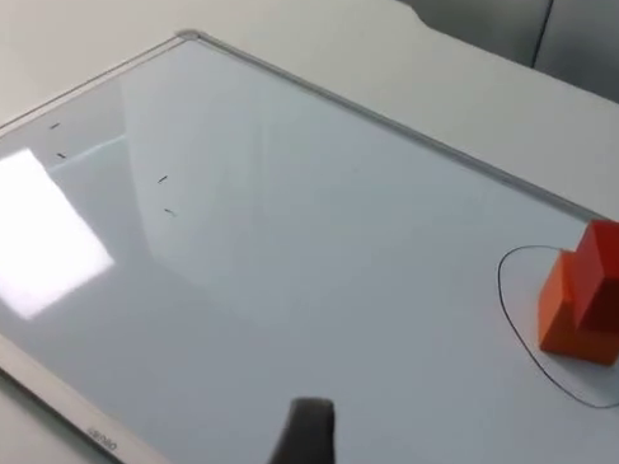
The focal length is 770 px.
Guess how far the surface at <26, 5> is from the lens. Seen from the camera, the surface at <26, 5> lies at a depth of 0.836 metres.
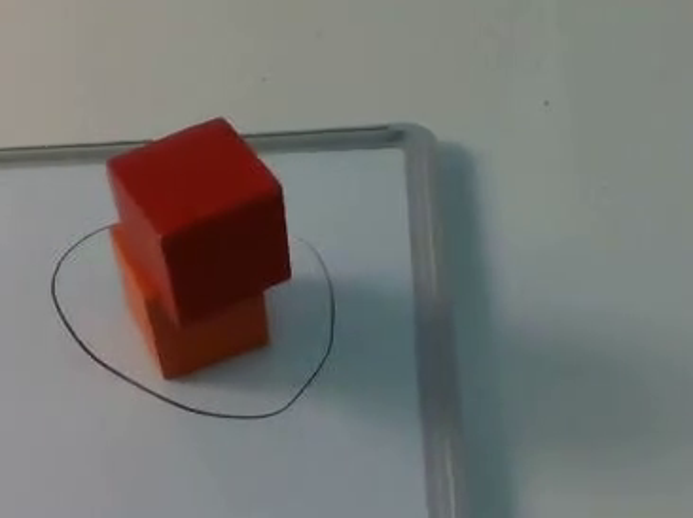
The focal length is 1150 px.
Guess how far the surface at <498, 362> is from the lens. Seen from the camera, the surface at <498, 362> lies at a depth of 0.488 metres.
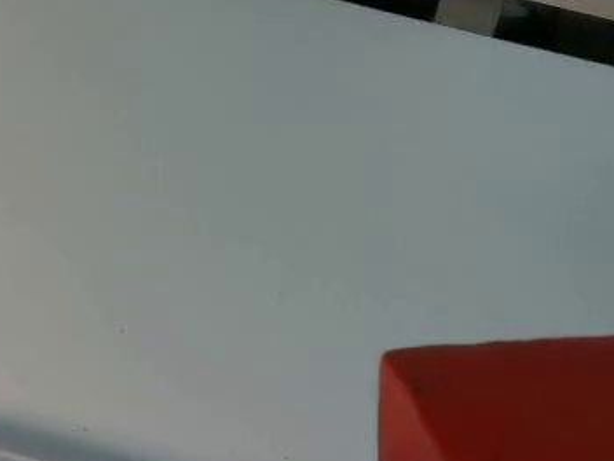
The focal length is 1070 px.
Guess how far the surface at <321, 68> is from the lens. Seen from the camera, the surface at <321, 68> lies at a depth of 0.670 metres.
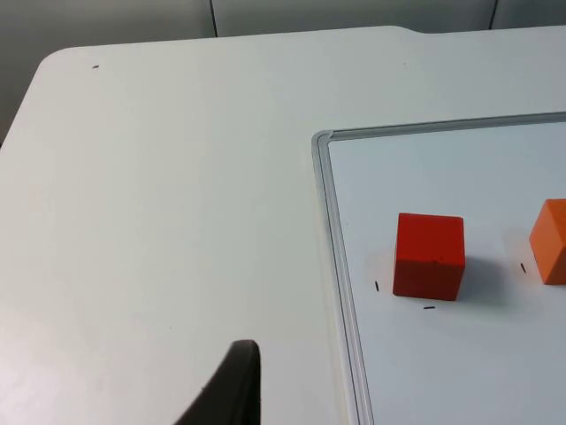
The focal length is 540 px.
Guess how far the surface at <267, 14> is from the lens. Seen from the camera, the surface at <267, 14> lies at a depth of 0.780 metres.
